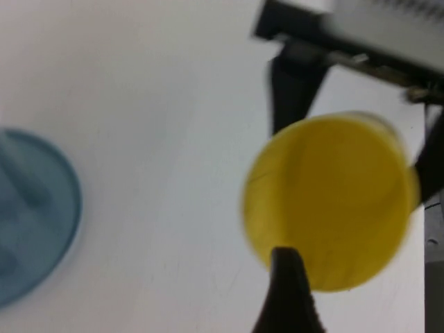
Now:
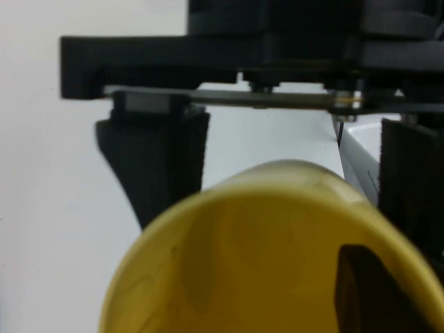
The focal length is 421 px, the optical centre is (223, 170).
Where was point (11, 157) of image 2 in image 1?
[97, 96]
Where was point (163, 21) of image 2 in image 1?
out of view
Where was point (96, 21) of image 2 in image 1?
out of view
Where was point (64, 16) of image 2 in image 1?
out of view
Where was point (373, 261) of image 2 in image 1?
on the gripper
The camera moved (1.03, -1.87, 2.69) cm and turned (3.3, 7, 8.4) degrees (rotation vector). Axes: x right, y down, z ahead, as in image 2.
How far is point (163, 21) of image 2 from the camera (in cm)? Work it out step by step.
Same point in image 1: out of view, so can't triangulate
Depth ≈ 61.6 cm
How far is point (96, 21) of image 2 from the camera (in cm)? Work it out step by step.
Same point in image 1: out of view, so can't triangulate
Depth ≈ 60.8 cm
